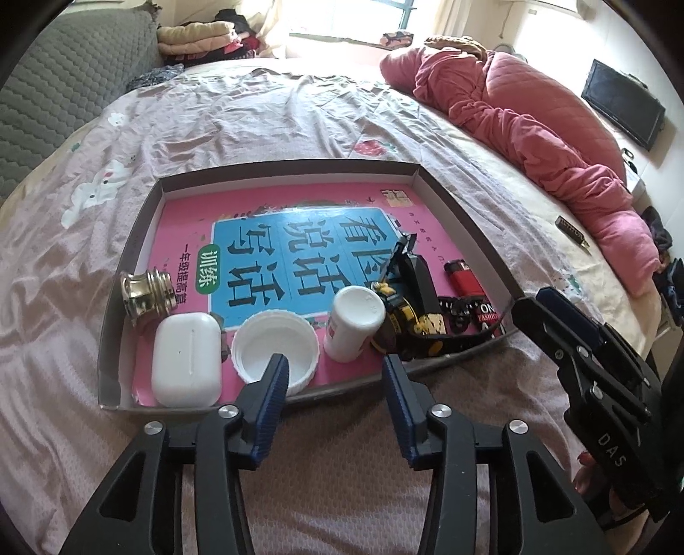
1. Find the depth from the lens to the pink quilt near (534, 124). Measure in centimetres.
46.1 centimeters.
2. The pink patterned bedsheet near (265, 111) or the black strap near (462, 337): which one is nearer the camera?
The black strap.
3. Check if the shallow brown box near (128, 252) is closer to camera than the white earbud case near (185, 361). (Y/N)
N.
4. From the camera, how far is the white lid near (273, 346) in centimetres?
14.8 centimeters.
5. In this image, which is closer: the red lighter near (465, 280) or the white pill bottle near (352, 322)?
The white pill bottle.
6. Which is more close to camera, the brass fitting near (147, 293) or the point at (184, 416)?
The point at (184, 416).
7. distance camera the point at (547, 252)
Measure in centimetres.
28.8 centimeters.
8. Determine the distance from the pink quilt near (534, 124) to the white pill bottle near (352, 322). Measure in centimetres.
79.3 centimeters.
